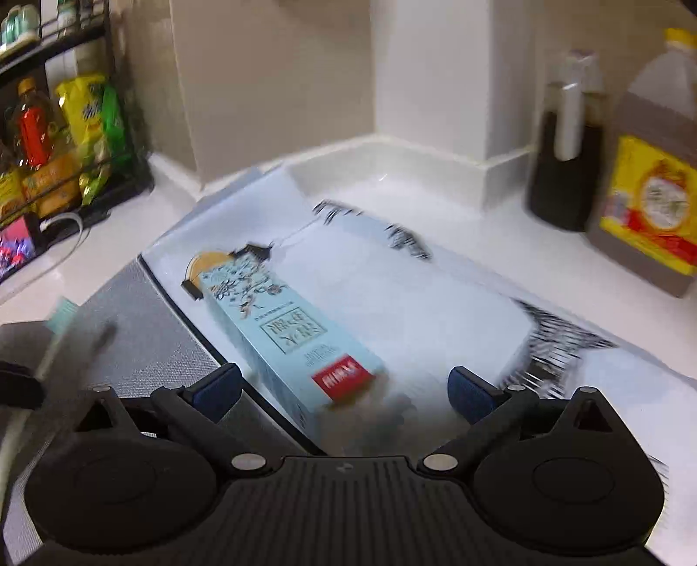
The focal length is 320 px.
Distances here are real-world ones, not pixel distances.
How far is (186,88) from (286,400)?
0.832 feet

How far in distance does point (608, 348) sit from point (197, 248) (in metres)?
0.30

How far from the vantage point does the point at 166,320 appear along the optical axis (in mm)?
203

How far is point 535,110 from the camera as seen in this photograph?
303 mm

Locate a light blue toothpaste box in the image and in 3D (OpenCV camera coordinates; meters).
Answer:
[282,331], at (-0.030, 0.019, 0.152)

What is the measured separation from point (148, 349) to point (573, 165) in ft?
1.27

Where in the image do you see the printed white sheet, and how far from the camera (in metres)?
(414, 296), 0.201 metres

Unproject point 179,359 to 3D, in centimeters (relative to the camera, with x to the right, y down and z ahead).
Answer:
(-10.1, 4.1, 17.6)

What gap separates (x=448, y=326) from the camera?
0.18m

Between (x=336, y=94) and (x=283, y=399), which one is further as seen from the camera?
(x=336, y=94)

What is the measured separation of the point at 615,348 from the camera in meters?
0.14

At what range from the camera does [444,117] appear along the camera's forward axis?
0.951 feet

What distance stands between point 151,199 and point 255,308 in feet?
1.30

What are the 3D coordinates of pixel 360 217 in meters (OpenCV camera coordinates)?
(0.012, -0.067, 0.290)

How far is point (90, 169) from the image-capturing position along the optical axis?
367 millimetres

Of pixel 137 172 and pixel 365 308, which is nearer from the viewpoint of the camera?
pixel 365 308

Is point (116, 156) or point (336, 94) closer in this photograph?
point (336, 94)

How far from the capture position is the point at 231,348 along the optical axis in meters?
0.18

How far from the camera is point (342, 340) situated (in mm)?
147
